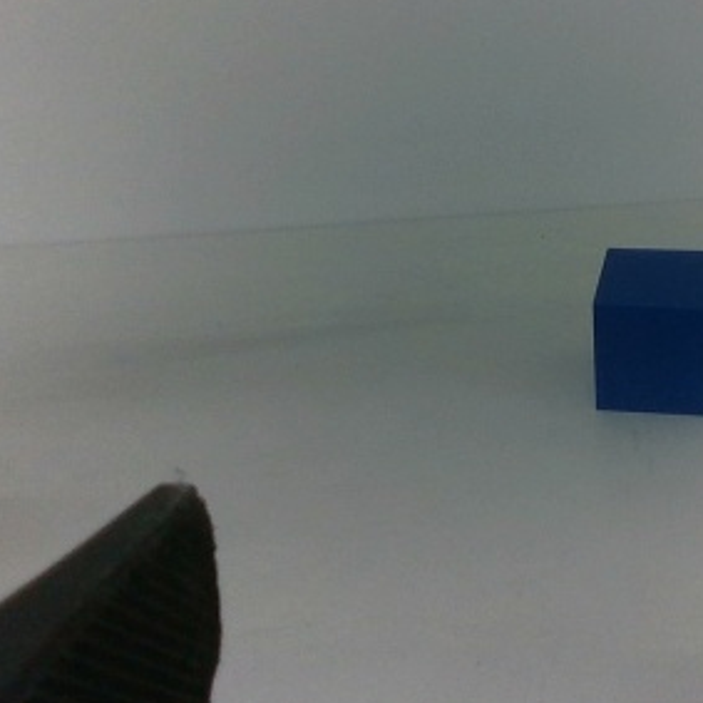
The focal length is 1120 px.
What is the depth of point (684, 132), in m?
0.64
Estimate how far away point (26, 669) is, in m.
0.08
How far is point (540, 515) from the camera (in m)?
0.41
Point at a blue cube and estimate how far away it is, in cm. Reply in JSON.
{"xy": [659, 286], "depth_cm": 45.1}
